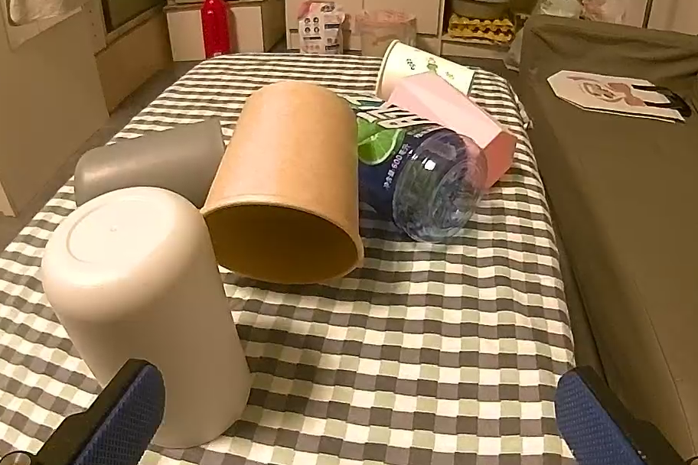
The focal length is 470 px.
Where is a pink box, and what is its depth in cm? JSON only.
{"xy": [428, 96], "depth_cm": 35.2}
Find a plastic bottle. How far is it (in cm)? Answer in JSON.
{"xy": [419, 173], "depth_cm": 27.3}
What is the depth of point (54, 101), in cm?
126.5
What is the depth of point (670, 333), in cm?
49.8
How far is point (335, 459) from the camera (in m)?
0.192
